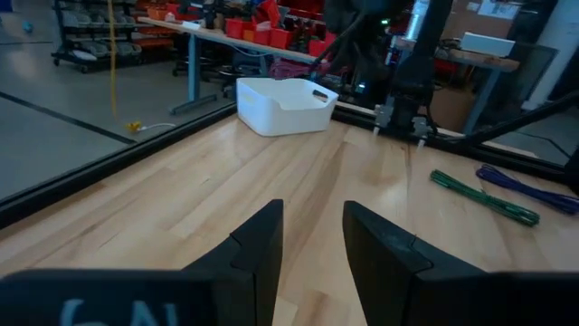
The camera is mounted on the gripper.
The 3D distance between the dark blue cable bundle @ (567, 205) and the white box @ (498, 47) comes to 180.5 centimeters.
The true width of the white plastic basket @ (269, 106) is 21.0 centimeters.
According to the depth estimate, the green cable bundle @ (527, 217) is 46.4 centimeters from the camera.
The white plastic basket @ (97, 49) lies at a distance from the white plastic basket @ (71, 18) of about 37.8 centimeters.
